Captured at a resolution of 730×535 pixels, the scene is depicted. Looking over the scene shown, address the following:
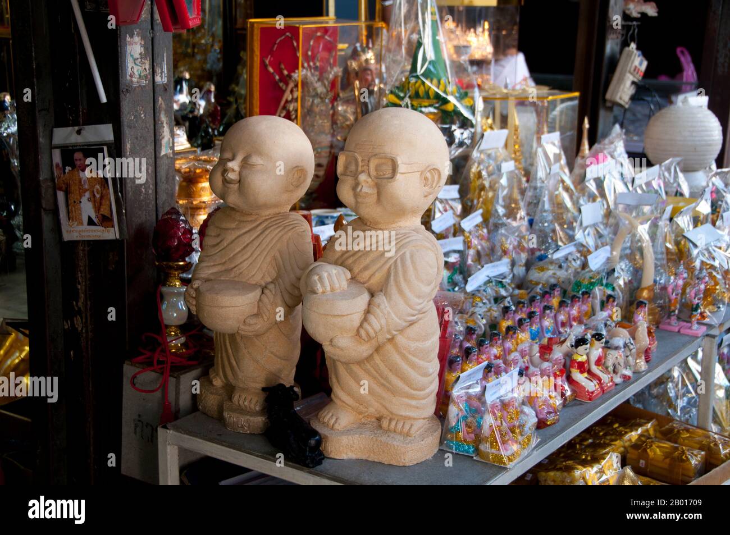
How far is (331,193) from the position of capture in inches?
139

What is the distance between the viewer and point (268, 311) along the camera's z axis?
5.56 feet

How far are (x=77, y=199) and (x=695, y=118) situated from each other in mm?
2587

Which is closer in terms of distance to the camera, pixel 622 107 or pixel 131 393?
pixel 131 393

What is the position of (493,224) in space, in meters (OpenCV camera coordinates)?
(0.43, -0.15, 2.74)

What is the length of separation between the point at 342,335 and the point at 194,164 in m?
1.35

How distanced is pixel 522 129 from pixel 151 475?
2.48 meters

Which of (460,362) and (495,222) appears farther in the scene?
(495,222)

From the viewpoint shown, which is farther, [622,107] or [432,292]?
[622,107]

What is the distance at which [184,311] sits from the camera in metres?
2.04

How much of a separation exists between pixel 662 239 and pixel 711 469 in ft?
2.41

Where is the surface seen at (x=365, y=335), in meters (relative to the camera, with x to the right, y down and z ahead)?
(0.00, 0.13, 1.53)

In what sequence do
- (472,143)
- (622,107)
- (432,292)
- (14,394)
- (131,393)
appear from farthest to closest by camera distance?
1. (622,107)
2. (472,143)
3. (14,394)
4. (131,393)
5. (432,292)

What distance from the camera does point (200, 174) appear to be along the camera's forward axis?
2709 millimetres

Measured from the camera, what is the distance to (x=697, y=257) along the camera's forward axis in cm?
262

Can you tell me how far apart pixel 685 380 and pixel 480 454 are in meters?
1.27

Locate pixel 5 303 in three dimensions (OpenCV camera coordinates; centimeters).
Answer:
(-107, 11, 243)

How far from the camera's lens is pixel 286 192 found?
173 centimetres

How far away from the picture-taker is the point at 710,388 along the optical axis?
256 cm

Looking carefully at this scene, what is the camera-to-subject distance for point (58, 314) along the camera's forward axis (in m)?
2.15

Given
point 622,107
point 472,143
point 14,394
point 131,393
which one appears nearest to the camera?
point 131,393

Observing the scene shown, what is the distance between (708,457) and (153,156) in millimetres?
1727

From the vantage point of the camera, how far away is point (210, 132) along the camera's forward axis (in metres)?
3.19
